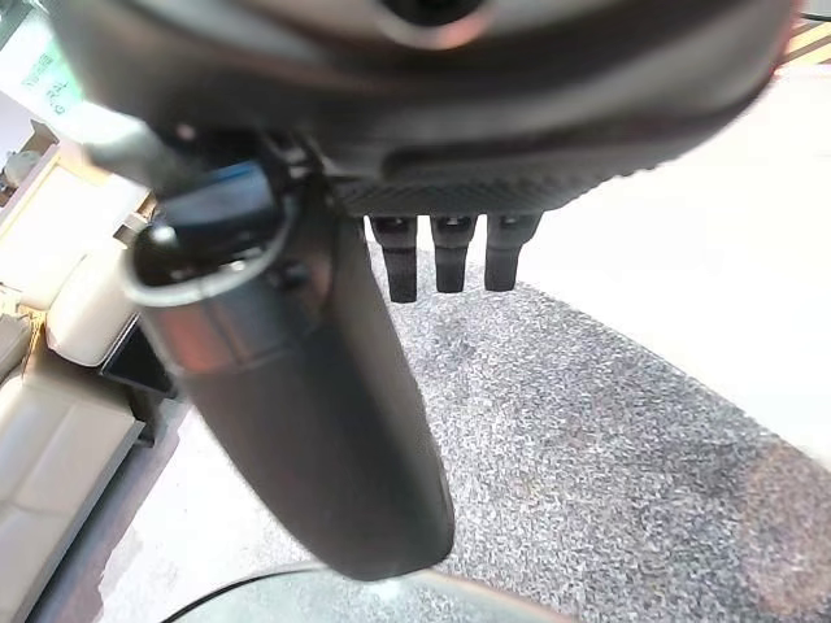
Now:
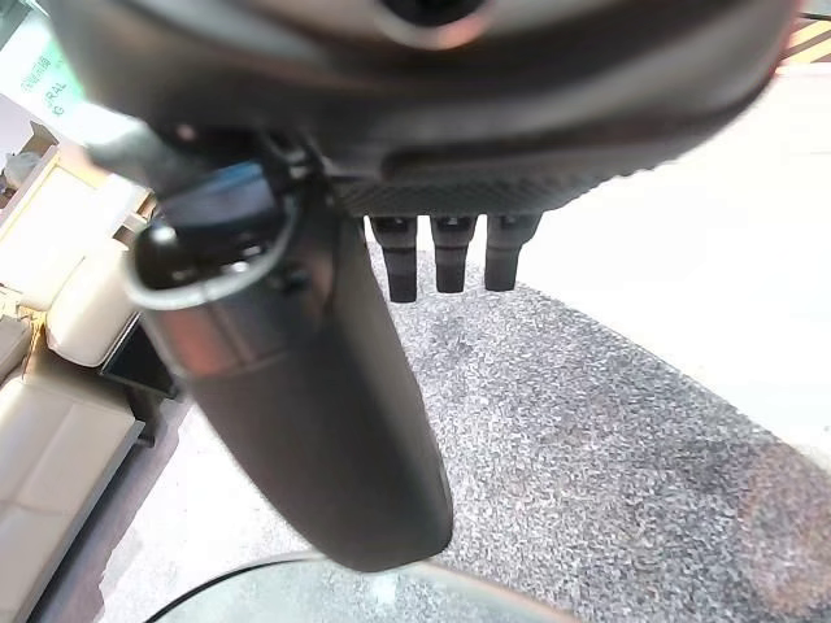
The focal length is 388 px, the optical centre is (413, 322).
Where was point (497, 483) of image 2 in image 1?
[501, 486]
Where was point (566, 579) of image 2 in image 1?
[571, 583]
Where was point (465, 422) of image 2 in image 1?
[468, 424]
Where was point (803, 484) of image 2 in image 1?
[811, 488]
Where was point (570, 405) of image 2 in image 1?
[575, 407]
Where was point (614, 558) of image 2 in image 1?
[620, 562]
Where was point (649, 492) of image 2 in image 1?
[656, 496]
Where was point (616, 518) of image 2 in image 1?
[621, 522]
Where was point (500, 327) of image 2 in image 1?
[504, 328]
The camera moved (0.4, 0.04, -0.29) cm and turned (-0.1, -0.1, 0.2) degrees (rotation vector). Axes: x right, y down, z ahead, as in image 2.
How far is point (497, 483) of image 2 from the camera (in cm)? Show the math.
Match in image 1: (501, 486)
Lens distortion: small
With the camera's turn undone = (501, 486) rotated by (0.1, 0.1, -0.2) degrees = (502, 485)
Parallax in x = 502 - 497 = 5 px, too small to triangulate
Depth by eye ≈ 37.8 cm
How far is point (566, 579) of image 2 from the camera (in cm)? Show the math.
Match in image 1: (571, 583)
Lens distortion: small
With the camera's turn undone = (571, 583) rotated by (0.1, 0.1, -0.2) degrees = (573, 582)
Parallax in x = 573 - 566 = 7 px, too small to triangulate
Depth by eye ≈ 30.8 cm
